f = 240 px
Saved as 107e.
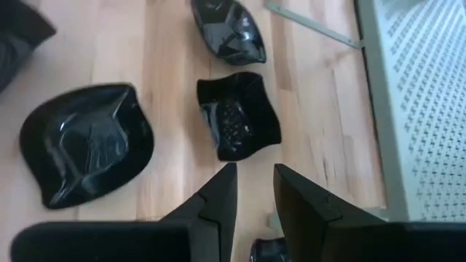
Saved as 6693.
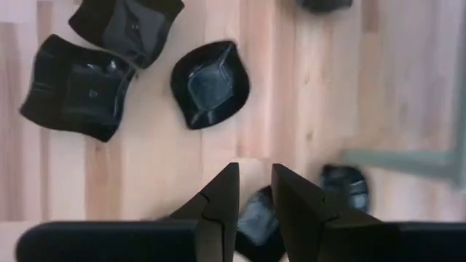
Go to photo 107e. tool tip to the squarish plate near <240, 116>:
162mm
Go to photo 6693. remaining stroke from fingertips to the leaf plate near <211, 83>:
179mm
